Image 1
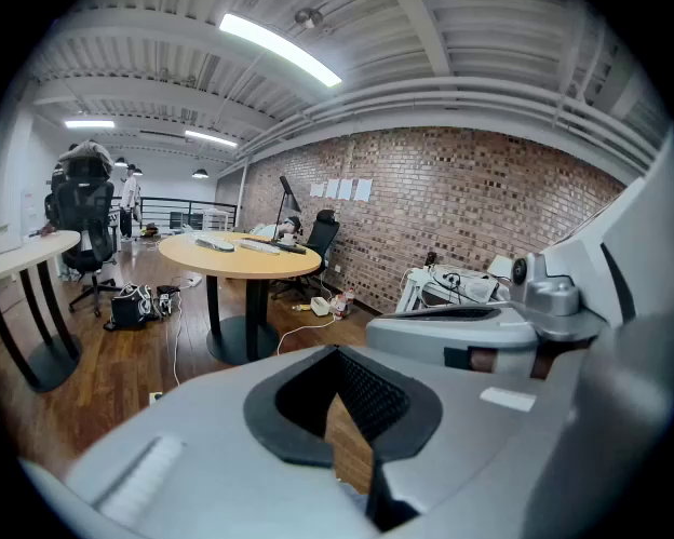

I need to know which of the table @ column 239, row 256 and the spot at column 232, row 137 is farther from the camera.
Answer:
the spot at column 232, row 137
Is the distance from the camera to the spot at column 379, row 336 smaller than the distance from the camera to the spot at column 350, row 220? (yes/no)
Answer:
yes
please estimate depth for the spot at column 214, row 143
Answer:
roughly 336 cm
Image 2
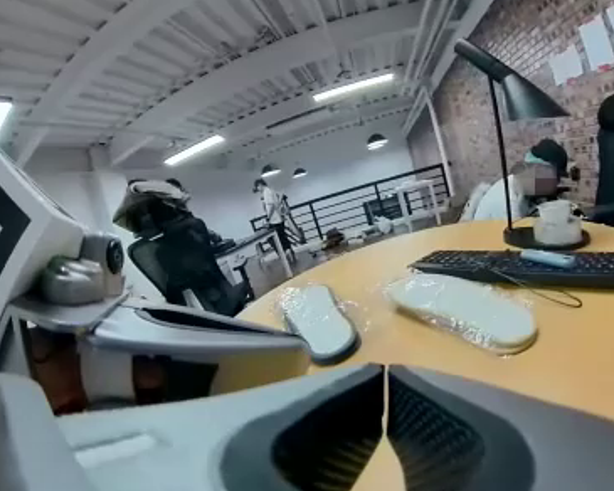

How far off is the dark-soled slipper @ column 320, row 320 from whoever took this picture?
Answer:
roughly 44 cm
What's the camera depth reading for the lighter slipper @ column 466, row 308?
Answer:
roughly 30 cm
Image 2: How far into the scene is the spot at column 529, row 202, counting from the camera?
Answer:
roughly 96 cm
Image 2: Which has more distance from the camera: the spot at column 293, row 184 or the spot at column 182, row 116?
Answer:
the spot at column 293, row 184
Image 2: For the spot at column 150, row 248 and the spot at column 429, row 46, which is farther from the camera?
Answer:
the spot at column 429, row 46
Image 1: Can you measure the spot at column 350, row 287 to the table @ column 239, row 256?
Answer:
roughly 171 cm
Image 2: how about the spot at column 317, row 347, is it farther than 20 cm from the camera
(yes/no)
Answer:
yes
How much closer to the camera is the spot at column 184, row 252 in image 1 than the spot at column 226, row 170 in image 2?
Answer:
511 cm
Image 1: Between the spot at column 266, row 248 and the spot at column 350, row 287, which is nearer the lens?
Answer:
the spot at column 266, row 248
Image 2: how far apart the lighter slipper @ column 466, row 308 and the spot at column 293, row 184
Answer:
roughly 526 cm
